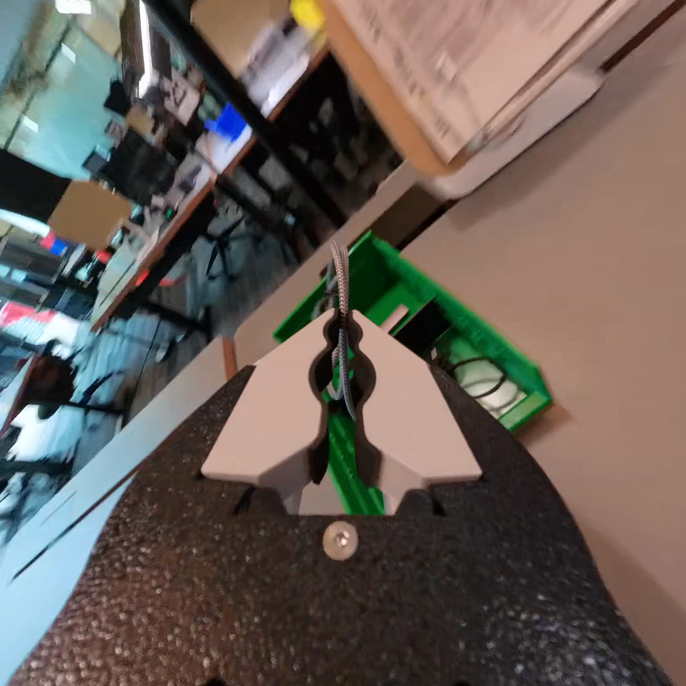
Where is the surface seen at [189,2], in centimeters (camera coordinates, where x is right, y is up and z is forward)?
(-54.8, 121.4, 102.7)

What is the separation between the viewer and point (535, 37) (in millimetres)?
312

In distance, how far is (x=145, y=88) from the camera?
1.076 m

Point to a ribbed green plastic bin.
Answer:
[520, 356]

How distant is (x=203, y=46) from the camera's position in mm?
522

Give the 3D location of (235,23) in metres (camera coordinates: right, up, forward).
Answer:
(-0.415, 1.233, 1.109)

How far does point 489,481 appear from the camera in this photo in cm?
6.3

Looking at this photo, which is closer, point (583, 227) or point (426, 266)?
point (583, 227)

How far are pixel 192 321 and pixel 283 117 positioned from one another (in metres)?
1.635

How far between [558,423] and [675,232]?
8.85 inches

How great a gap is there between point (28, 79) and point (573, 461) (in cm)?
727.0

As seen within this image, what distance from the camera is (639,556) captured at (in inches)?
8.93

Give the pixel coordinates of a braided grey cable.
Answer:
[341,274]

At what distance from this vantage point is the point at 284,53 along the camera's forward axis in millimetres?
1291

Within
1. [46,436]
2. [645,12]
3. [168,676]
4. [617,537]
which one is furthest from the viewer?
[46,436]

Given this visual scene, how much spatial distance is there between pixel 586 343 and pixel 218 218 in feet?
12.018

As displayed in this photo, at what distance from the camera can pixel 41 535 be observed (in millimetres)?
891

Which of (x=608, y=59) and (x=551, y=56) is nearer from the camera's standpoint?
(x=551, y=56)

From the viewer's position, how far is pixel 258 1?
1.094m

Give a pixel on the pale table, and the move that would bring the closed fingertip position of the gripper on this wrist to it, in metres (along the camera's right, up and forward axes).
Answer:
[575,259], offset (0.269, 0.082, 0.180)
